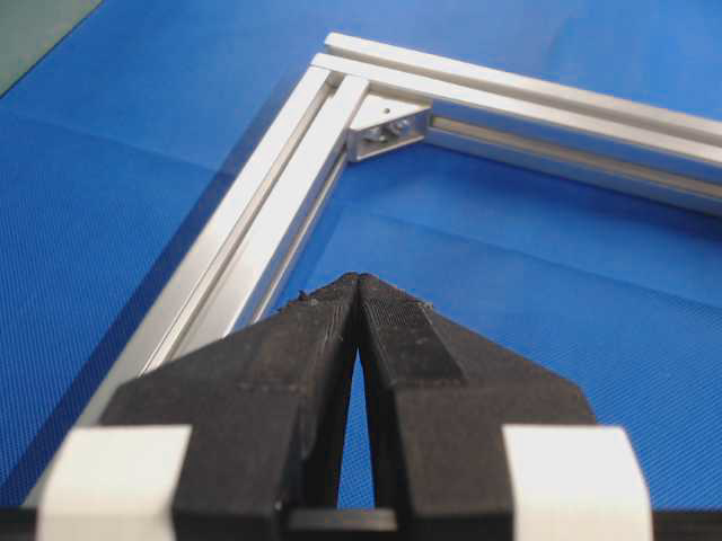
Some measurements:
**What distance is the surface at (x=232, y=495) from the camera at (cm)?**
The depth is 7cm.

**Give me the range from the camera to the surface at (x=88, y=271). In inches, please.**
10in or so.

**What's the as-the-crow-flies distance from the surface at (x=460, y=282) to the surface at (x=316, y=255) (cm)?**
Looks like 6cm.

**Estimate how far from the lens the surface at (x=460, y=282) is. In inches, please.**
It's about 11in away.

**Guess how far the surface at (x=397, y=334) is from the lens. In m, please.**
0.10m, roughly.

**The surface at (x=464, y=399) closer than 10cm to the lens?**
yes

